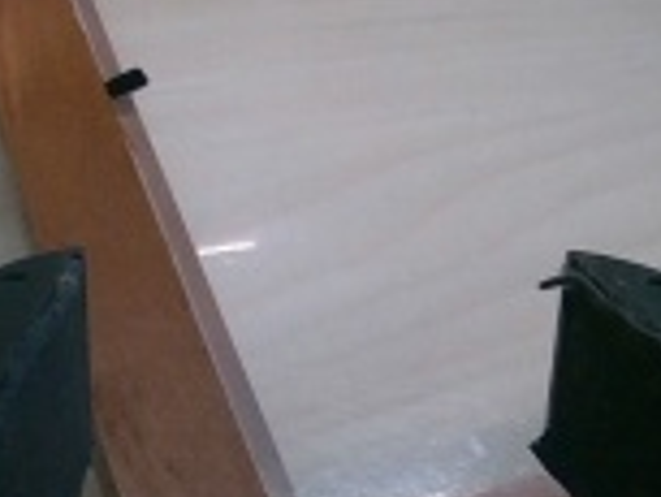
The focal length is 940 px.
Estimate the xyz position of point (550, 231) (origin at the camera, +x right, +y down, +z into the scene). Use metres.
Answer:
(0.046, -0.003, 0.205)

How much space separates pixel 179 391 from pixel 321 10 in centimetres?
12.1

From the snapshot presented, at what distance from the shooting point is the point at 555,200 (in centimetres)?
21.1

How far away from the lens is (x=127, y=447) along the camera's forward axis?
0.352 ft

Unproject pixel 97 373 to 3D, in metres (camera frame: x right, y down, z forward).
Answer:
(-0.029, 0.015, 0.112)

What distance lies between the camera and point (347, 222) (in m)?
0.186

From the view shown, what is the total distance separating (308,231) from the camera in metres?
0.181

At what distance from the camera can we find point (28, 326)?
79mm

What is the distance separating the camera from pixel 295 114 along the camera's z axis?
0.636 ft

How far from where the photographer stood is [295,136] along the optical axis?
0.191m

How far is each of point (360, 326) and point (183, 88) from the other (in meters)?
0.059

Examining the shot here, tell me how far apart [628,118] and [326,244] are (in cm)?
9.4

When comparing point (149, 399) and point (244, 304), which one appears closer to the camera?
point (149, 399)

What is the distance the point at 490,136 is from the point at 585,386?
0.435 feet

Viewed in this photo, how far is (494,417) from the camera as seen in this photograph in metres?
0.178

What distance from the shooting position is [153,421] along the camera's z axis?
11.0 centimetres

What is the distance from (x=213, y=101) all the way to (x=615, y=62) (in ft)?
0.359

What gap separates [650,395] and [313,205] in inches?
4.54

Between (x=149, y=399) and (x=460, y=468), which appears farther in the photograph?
(x=460, y=468)

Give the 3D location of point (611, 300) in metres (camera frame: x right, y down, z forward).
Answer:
(0.024, 0.004, 0.082)
